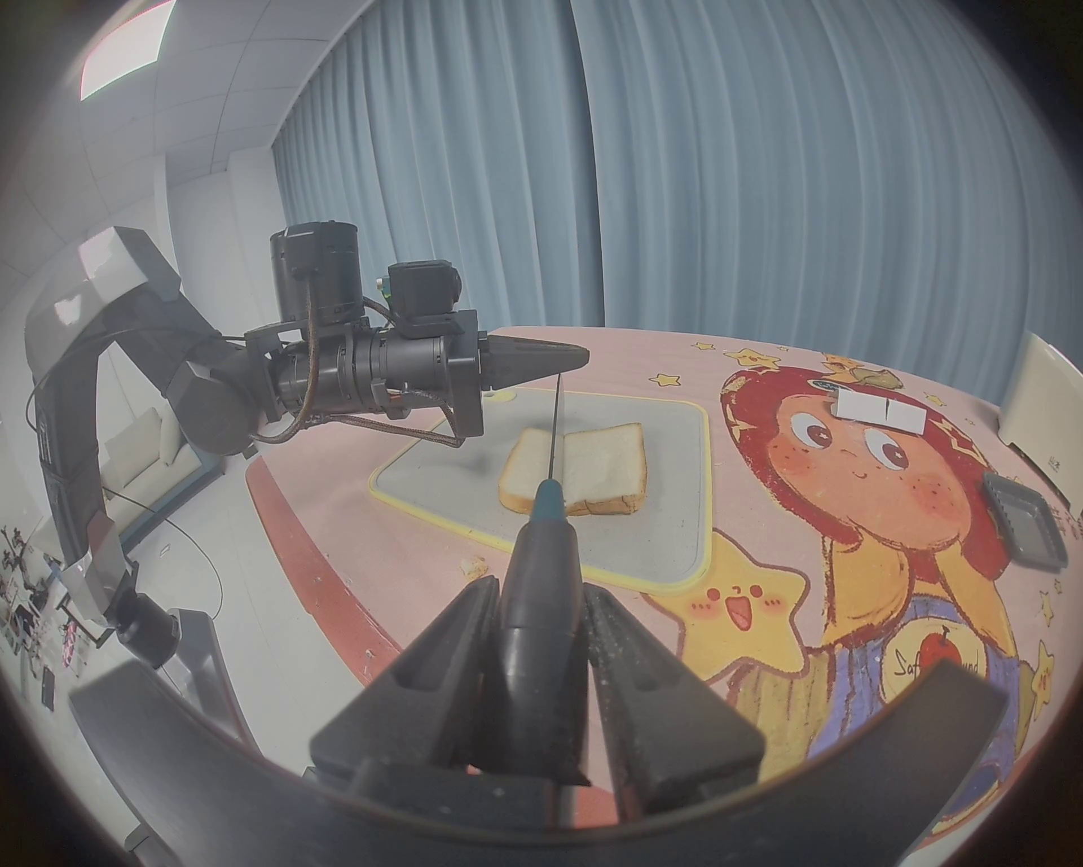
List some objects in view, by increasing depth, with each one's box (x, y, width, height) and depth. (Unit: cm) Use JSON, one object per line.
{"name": "gray cutting board", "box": [370, 387, 342, 207], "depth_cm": 14.5}
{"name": "bread slice", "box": [498, 423, 149, 92], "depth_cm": 18.5}

